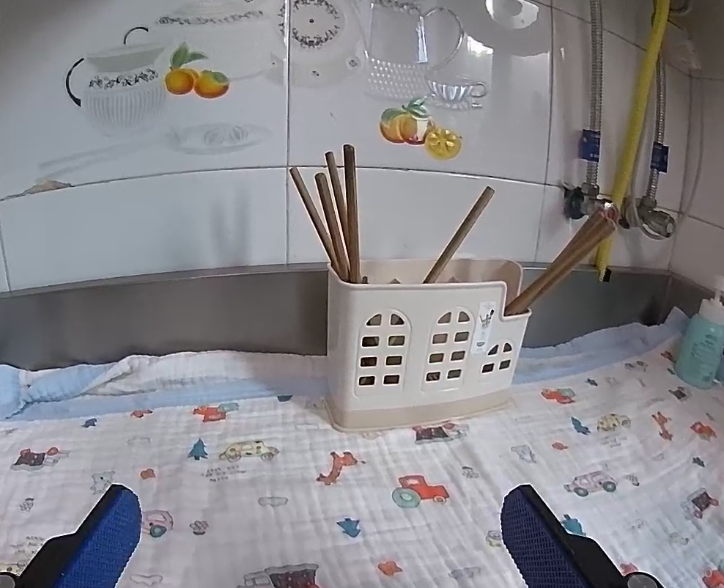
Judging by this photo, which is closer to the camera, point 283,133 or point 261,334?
point 283,133

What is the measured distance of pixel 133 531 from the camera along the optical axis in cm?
9.1

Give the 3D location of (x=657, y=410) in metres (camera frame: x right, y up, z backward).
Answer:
(0.361, -0.123, -0.448)

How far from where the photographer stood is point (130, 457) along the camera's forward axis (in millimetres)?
330

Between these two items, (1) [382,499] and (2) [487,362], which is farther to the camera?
(2) [487,362]

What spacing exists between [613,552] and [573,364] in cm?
32.2

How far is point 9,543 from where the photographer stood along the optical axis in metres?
0.217

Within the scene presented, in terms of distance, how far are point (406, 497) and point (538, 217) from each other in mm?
410

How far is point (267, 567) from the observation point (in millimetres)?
247

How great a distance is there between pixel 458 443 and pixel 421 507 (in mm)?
90

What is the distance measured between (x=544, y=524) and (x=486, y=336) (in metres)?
0.323

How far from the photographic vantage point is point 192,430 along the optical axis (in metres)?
0.376

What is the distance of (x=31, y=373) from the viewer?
15.70 inches

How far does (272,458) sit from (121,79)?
398mm

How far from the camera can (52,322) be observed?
0.409 m

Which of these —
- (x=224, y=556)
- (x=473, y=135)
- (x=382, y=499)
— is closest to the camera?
(x=224, y=556)

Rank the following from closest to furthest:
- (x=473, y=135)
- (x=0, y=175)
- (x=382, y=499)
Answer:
1. (x=382, y=499)
2. (x=0, y=175)
3. (x=473, y=135)

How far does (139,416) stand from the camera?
38.7 cm

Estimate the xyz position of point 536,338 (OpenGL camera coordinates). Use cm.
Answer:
(24.3, -5.5, -59.6)

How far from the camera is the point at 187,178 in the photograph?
1.420 ft

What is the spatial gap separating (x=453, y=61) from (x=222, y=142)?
274mm

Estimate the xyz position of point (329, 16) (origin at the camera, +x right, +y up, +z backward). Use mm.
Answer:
(-27, 298, -415)

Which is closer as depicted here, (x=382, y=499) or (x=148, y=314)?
(x=382, y=499)
